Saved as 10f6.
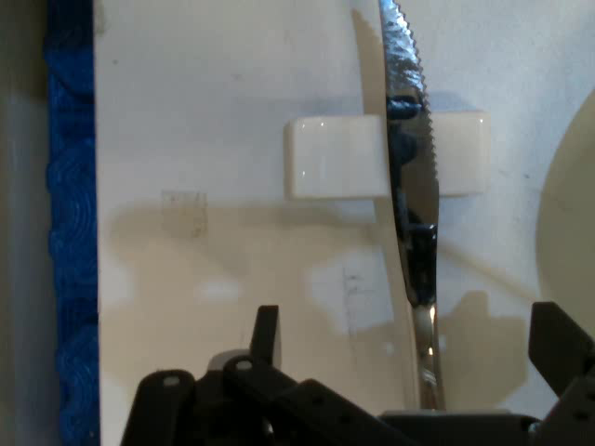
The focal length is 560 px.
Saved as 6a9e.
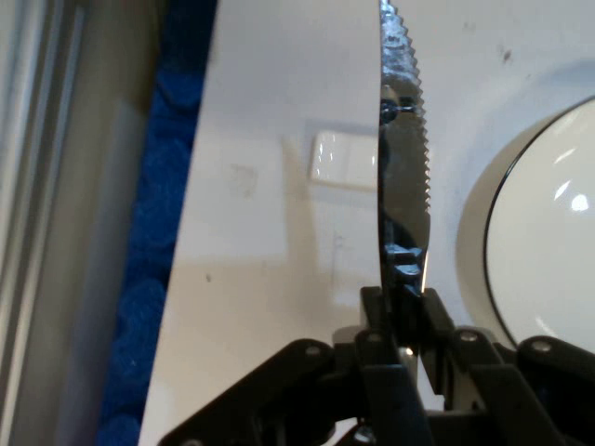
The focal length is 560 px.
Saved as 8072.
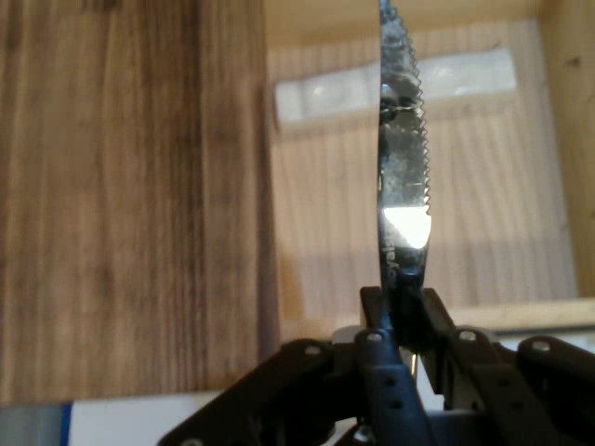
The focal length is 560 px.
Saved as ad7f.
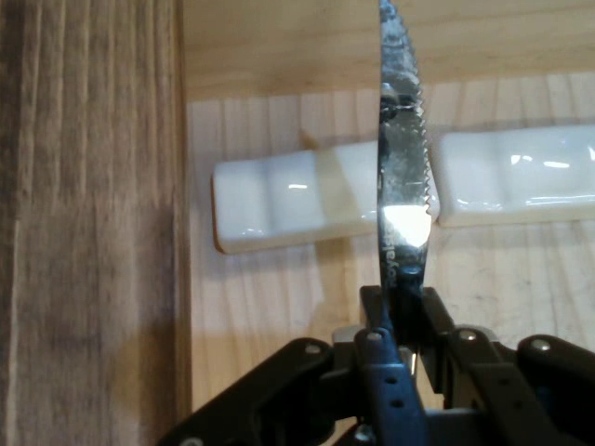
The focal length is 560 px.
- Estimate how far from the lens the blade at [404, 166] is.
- 16.7 cm
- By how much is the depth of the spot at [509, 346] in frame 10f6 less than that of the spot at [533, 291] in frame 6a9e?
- 10.8 cm
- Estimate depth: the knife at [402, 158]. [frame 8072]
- 16.7 cm
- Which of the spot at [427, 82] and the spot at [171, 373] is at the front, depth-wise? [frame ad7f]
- the spot at [171, 373]
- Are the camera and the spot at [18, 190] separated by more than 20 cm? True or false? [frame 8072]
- true
